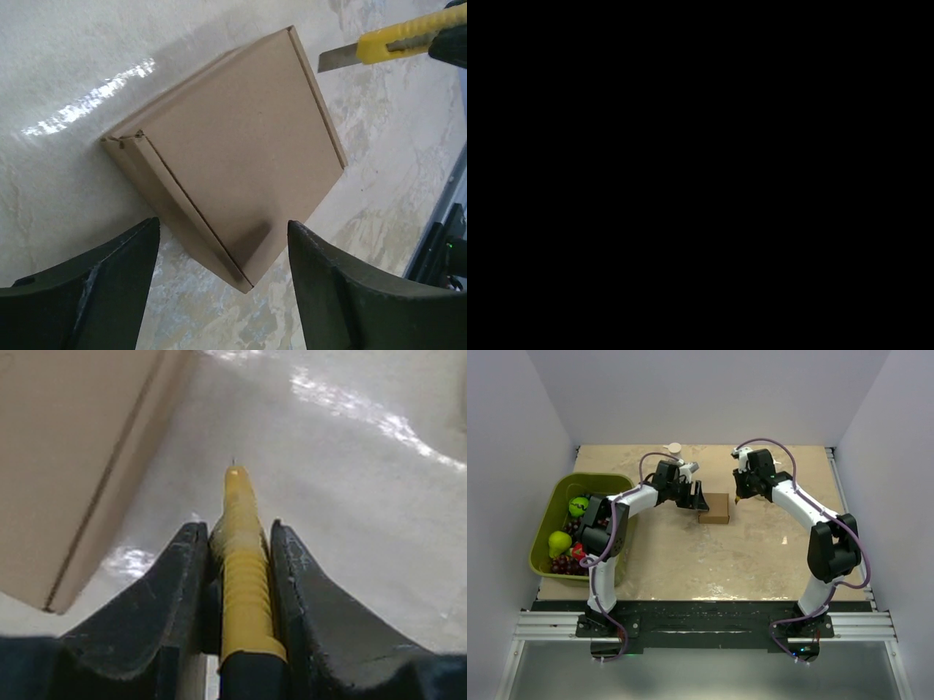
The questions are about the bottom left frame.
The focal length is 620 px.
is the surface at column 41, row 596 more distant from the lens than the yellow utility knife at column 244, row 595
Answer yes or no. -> yes
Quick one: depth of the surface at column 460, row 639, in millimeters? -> Somewhere near 276 mm.
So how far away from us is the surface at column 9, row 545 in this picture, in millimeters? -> 209 mm, roughly.
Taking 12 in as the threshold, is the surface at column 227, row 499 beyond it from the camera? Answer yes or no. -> no
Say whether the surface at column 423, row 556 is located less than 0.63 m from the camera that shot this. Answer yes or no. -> yes
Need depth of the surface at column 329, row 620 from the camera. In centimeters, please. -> The camera is 8.9 cm from the surface at column 329, row 620.
